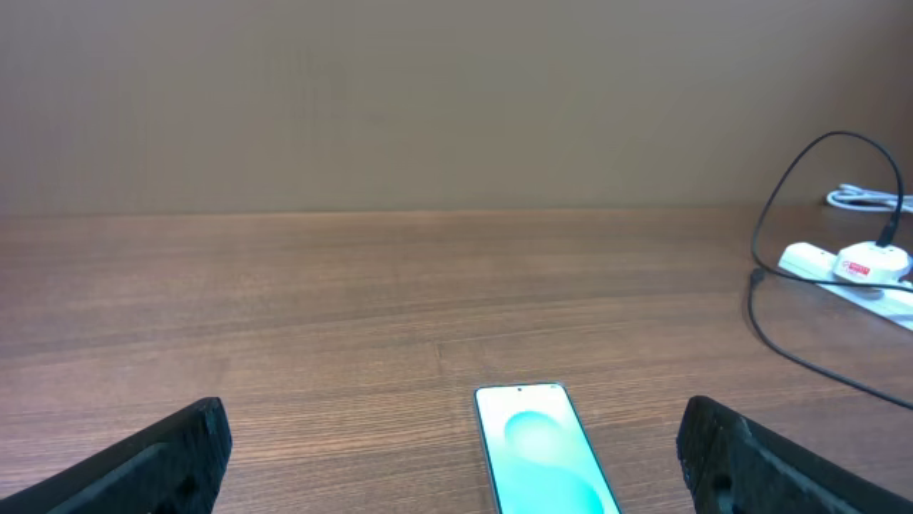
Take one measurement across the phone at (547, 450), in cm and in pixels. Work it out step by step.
Actual span ≈ 6.9 cm
Edges: (487, 464), (588, 442)
Span in pixels = sqrt((588 - 487)^2 + (464 - 442)^2) = 103 px
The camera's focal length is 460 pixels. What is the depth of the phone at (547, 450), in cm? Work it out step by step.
Distance = focal length * actual span / span in pixels = 460 * 6.9 / 103 = 30.8 cm
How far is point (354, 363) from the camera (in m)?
0.366
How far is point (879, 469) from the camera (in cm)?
31.1
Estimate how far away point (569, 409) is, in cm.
32.8
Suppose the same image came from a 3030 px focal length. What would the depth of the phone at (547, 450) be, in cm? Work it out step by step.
Distance = focal length * actual span / span in pixels = 3030 * 6.9 / 103 = 203.0 cm
